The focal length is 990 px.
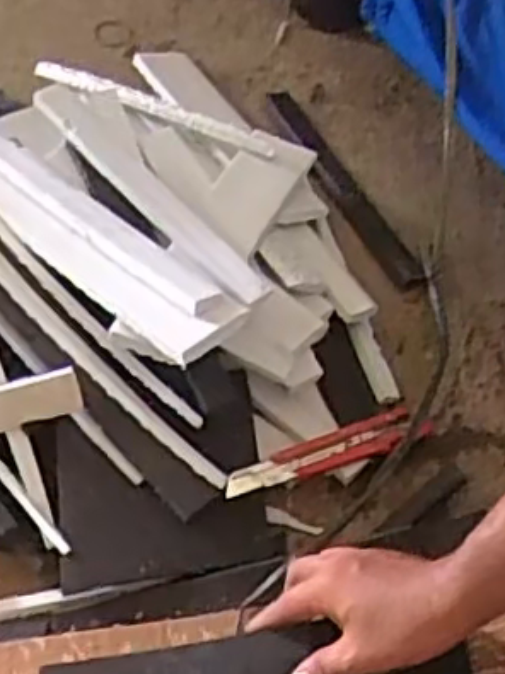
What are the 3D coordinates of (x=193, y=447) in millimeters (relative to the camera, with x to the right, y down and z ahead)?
(-44, 84, 756)

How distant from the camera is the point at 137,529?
750 mm

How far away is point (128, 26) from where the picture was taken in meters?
1.123

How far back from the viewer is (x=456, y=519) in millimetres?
744

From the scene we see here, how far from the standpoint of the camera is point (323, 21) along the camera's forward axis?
3.344 ft

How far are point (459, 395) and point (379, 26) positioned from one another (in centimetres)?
37.4

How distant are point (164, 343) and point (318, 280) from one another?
0.561ft

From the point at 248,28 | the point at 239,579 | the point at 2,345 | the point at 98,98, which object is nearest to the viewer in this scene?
the point at 239,579

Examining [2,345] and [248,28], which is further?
[248,28]

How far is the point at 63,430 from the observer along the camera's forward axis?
77.0 cm

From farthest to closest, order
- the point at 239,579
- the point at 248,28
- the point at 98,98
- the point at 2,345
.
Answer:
1. the point at 248,28
2. the point at 98,98
3. the point at 2,345
4. the point at 239,579

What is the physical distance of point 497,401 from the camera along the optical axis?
802mm

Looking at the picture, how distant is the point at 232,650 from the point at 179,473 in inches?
5.77

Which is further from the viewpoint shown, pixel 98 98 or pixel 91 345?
pixel 98 98

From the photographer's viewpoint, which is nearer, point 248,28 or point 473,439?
point 473,439

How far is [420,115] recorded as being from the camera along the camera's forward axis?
3.115 feet

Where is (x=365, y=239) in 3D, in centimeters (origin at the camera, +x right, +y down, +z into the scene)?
(10.3, -8.8, 89.4)

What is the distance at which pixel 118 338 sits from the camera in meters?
0.752

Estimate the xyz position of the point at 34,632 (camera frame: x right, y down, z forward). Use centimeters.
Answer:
(-15.8, 21.6, 73.2)

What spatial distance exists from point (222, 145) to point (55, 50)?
0.984 feet

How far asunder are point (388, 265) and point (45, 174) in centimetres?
29.9

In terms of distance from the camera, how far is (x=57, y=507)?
756mm

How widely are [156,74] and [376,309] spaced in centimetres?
32.8
